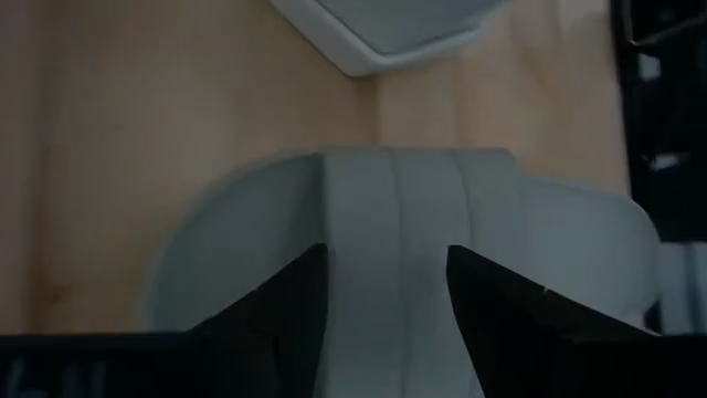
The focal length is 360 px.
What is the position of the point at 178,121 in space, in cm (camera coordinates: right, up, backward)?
(-7.3, 3.3, -14.6)

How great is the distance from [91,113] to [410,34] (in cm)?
13.2

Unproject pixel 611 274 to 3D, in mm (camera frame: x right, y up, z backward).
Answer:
(143, -41, -198)

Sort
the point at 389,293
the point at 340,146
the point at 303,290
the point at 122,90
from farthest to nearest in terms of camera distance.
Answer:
the point at 340,146, the point at 122,90, the point at 389,293, the point at 303,290

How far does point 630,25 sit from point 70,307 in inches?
14.33

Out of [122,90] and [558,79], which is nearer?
[122,90]

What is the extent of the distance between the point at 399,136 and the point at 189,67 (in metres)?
0.10

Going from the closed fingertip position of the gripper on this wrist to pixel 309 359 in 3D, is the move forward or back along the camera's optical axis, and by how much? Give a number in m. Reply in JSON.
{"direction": "back", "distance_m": 0.029}

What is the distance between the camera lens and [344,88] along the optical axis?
0.579ft

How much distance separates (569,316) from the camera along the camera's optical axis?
2.46 inches

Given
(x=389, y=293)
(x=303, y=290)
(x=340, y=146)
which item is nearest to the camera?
(x=303, y=290)

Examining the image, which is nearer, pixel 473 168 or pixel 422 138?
pixel 473 168

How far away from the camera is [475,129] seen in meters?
0.20

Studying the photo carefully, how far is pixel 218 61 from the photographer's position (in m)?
0.15

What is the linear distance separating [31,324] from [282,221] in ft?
0.30

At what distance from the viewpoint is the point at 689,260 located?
0.28 metres

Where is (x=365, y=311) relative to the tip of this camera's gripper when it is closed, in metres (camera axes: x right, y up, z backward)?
(-0.007, -0.016, -0.005)

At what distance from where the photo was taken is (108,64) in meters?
0.14

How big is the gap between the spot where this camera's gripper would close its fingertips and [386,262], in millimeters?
8

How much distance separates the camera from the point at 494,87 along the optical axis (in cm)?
21.3

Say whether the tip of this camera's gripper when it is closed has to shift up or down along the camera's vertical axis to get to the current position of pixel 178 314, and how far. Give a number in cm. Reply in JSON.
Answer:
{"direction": "down", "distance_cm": 2.2}

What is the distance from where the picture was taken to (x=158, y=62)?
0.478 feet

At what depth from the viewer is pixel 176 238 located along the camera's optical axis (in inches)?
5.35

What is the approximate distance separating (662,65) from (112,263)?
346 millimetres

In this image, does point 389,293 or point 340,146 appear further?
point 340,146

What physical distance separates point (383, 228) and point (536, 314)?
0.200 feet

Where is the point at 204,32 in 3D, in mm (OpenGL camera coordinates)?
(-66, 73, -154)
